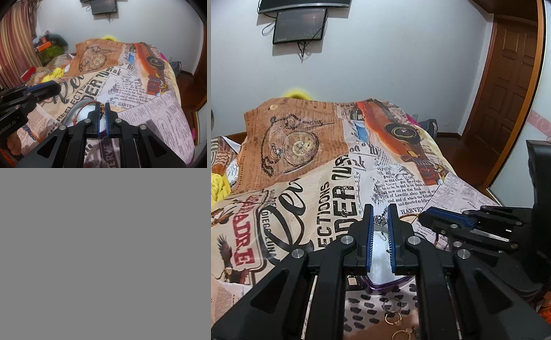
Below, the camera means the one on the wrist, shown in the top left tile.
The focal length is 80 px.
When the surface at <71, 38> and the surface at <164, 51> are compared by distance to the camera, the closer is the surface at <164, 51>.
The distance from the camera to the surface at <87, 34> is 123 centimetres.
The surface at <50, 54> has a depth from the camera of 123 centimetres.
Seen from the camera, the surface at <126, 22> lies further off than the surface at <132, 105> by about 72 centimetres.
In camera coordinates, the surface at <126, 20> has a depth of 89 centimetres.
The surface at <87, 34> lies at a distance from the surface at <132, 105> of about 146 centimetres.
